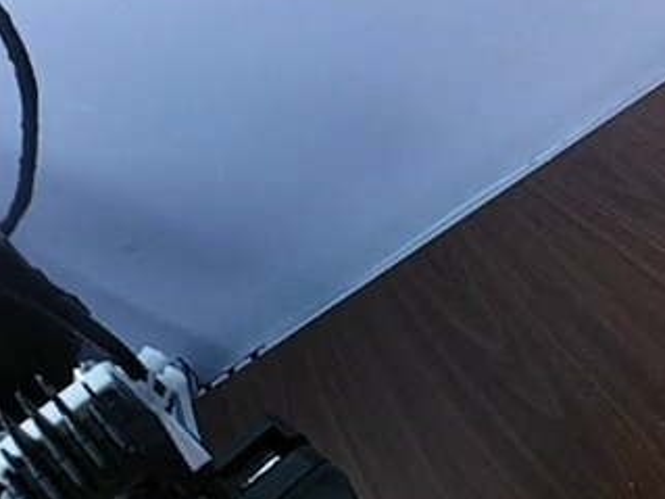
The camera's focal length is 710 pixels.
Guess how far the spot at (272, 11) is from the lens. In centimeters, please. 57.7 cm or so.
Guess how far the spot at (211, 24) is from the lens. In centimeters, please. 56.6 cm or so.
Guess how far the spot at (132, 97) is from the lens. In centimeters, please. 57.2 cm or so.
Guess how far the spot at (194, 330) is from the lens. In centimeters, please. 69.9 cm or so.
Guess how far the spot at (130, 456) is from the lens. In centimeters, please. 12.3 cm or so.
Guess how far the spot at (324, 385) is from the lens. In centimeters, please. 62.0 cm or so.
